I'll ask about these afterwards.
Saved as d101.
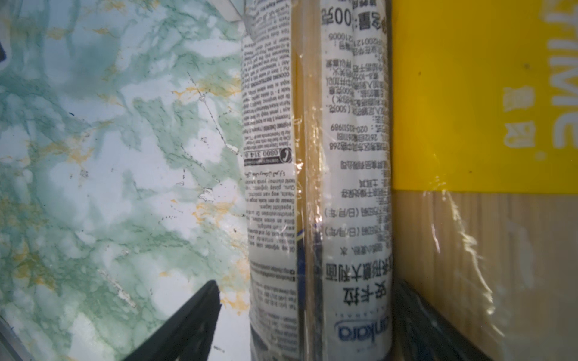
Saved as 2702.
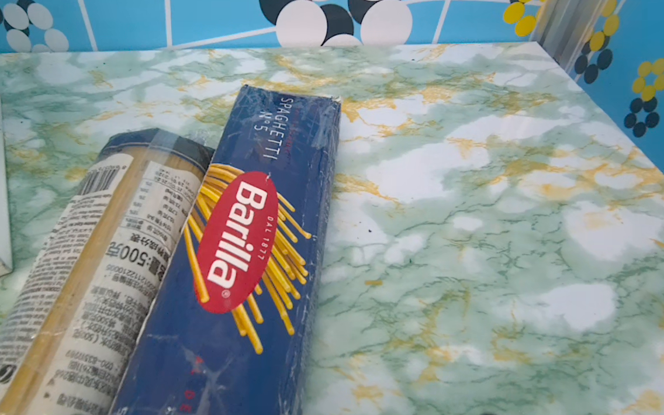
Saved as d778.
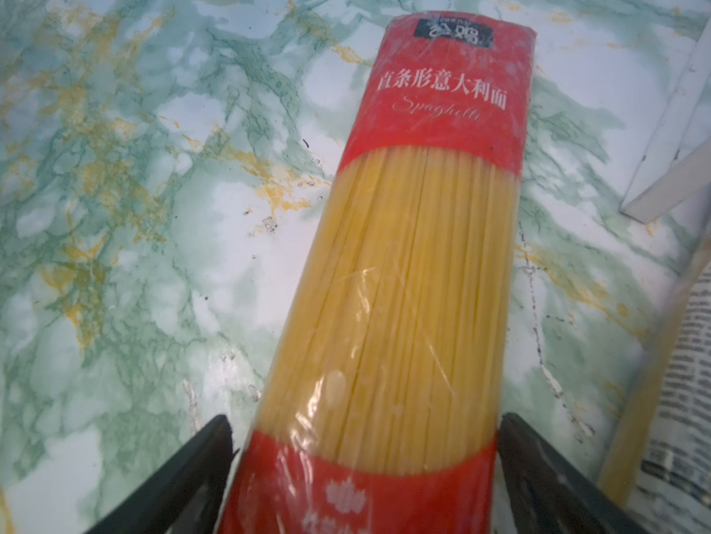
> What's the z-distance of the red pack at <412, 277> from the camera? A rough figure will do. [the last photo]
roughly 99 mm
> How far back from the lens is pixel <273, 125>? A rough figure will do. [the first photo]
roughly 99 mm
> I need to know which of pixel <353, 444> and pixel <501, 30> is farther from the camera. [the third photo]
pixel <501, 30>
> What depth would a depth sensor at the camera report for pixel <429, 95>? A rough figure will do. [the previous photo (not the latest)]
roughly 345 mm
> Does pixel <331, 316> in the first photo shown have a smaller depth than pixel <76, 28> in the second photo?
yes
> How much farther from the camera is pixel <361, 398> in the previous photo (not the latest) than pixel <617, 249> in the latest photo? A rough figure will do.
44 mm
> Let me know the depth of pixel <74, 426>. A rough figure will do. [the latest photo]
roughly 128 mm
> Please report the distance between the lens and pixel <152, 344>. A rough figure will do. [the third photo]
roughly 138 mm
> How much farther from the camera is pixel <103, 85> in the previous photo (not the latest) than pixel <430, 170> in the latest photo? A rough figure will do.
213 mm
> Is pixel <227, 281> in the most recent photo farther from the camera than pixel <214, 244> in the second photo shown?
no
